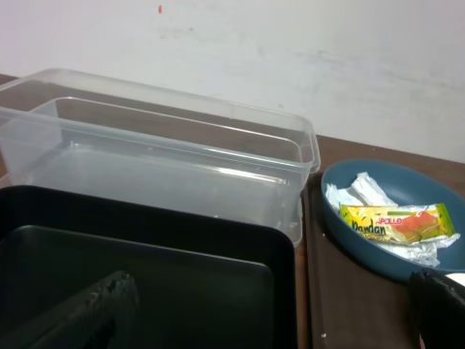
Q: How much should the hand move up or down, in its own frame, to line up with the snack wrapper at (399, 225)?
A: Down 14.3 centimetres.
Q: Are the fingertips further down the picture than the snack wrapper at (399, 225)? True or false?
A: True.
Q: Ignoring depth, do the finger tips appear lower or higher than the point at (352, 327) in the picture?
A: Higher.
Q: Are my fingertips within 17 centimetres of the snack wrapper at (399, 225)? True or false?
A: False.
